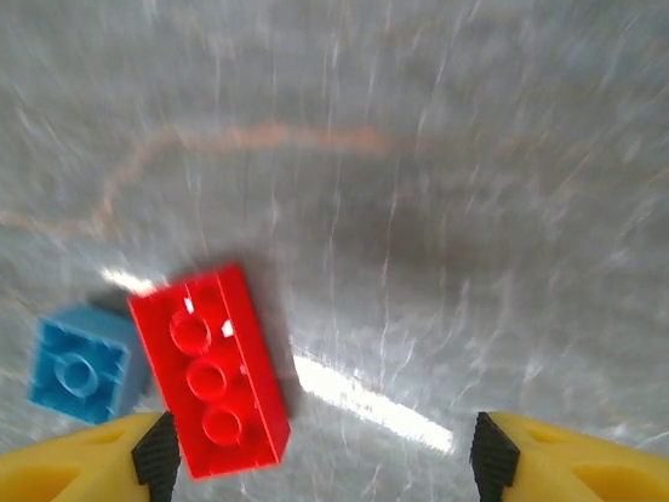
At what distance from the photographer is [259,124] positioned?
15.6cm

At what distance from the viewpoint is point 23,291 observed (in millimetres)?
175

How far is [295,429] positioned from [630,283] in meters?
0.123

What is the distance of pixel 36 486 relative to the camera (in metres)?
0.069

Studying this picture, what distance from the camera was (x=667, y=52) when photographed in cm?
14.0

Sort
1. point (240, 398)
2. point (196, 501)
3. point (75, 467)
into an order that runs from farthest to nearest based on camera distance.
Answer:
point (196, 501), point (240, 398), point (75, 467)

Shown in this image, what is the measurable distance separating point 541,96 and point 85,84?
15.0 cm

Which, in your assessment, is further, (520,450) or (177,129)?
(177,129)

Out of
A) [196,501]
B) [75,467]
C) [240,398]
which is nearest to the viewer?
[75,467]

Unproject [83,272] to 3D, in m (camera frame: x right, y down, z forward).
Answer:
(-0.092, 0.008, 0.171)

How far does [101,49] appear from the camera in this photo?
158mm

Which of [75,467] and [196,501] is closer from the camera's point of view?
[75,467]

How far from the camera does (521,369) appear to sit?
15.9 cm

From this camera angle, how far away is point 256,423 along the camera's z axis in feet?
0.509

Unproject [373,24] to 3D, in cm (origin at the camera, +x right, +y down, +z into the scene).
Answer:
(1.2, -7.0, 14.8)

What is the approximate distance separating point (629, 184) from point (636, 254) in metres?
0.022

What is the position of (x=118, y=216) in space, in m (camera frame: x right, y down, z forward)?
(-0.077, -0.012, 0.166)

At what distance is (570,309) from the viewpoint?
0.154m

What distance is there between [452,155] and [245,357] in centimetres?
9.0

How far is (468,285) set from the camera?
157mm

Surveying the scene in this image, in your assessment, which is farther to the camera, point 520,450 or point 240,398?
point 240,398

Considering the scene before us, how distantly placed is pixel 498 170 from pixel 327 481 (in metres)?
0.125

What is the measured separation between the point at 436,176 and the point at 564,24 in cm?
5.7
